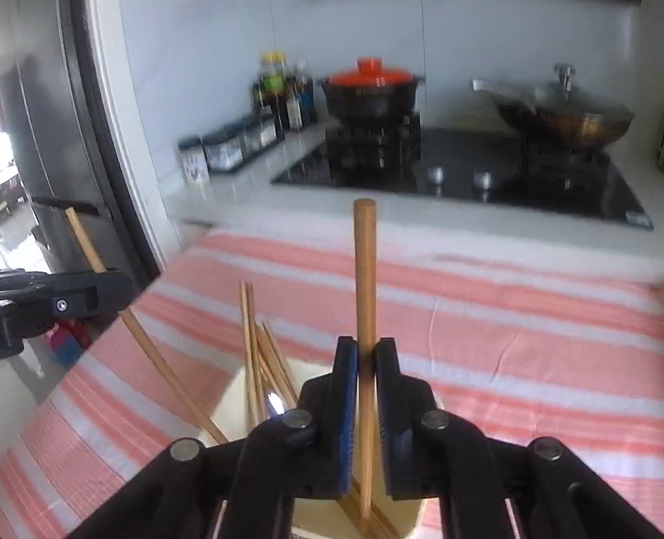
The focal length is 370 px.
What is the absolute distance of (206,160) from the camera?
794 millimetres

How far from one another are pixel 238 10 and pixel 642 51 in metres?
1.138

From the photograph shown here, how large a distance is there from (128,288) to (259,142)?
825 millimetres

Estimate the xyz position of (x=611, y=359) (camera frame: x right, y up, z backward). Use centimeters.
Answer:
(34.5, -12.0, -34.9)

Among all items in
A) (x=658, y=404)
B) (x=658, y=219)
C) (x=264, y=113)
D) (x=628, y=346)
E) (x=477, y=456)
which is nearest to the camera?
(x=477, y=456)

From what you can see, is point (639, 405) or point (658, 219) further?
point (658, 219)

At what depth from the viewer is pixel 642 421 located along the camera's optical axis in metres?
0.271

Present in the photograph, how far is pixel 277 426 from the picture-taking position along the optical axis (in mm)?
79

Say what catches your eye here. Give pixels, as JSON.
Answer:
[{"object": "fridge", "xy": [43, 106]}]

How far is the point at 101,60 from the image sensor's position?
53.0cm

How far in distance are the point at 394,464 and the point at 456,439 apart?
15 millimetres

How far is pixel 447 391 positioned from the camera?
1.231 ft

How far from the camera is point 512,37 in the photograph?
29.14 inches

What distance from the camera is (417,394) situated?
0.097 m

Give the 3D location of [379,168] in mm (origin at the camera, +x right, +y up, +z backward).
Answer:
(98, 211, -739)

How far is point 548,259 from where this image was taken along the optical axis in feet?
1.584

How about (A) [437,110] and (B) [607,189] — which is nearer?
(B) [607,189]

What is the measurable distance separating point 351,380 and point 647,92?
112.1 cm
